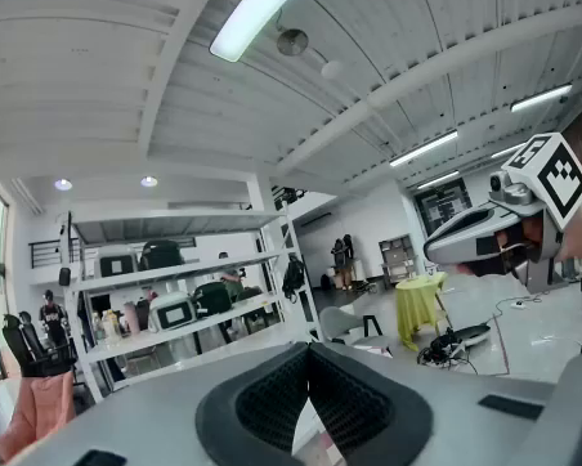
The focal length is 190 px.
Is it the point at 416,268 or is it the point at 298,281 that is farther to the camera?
the point at 416,268

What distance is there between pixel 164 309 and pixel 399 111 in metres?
3.43

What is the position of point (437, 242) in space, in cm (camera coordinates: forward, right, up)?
(18.2, 16.2, -0.9)

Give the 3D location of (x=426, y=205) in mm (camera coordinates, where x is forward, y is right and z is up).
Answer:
(5622, 4517, 997)

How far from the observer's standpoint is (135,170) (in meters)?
1.70

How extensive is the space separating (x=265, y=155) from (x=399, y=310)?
8.767ft

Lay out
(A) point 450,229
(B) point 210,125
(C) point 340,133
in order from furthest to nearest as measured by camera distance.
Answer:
(C) point 340,133 > (B) point 210,125 > (A) point 450,229

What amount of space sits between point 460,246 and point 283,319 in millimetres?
2481

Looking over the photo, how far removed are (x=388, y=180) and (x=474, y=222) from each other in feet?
17.69

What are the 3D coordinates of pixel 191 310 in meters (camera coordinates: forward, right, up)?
(1.298, -0.746, -0.564)

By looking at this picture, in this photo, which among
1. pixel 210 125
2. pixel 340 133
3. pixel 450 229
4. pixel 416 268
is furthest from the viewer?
pixel 416 268

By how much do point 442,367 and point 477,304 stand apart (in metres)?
1.61

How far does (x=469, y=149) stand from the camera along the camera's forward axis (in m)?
3.57

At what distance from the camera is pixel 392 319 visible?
260.8 cm

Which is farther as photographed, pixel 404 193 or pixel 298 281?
pixel 404 193

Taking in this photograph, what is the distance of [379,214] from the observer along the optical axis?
493.4 centimetres

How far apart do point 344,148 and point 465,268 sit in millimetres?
3294

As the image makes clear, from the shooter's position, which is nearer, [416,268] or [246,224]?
[246,224]

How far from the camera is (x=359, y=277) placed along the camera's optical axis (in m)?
5.06

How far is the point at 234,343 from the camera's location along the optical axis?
183.2 cm

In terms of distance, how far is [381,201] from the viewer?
4899 millimetres

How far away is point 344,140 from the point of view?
2.83m

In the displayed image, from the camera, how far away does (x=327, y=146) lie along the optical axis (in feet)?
9.50
